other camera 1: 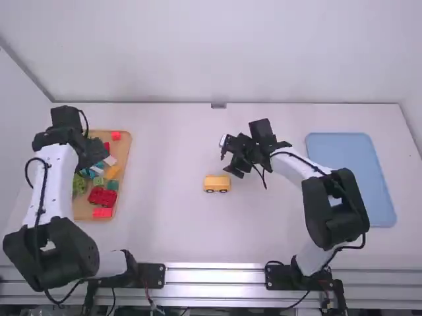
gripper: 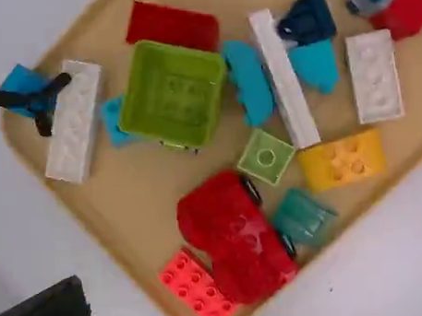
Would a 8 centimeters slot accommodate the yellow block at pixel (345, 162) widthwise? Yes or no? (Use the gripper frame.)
yes
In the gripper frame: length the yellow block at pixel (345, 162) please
about 6.0 centimeters
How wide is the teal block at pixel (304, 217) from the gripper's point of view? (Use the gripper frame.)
about 4.1 centimeters
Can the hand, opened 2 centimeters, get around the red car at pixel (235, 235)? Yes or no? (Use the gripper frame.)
no
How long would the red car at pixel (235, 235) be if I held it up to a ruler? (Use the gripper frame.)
about 9.7 centimeters
